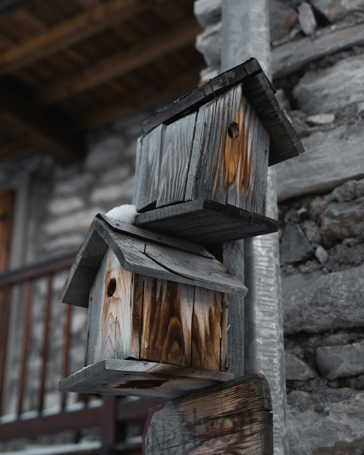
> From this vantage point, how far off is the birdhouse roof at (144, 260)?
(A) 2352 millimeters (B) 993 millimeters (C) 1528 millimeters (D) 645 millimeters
B
